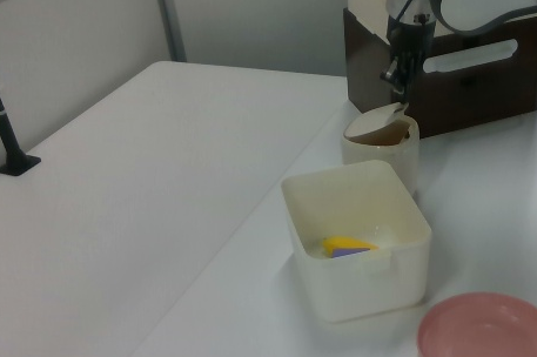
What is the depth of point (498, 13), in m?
0.936
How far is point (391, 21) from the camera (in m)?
1.109
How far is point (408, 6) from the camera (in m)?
1.057
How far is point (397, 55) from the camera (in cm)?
114.0
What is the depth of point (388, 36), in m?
1.138
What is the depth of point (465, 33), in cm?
97.1
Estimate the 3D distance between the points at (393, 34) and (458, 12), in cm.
19.7
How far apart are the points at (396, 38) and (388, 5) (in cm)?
5.4
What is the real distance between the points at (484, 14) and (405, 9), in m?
0.164
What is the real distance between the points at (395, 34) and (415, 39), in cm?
3.2
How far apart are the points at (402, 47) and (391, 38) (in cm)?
2.3
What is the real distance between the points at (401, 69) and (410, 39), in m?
0.065
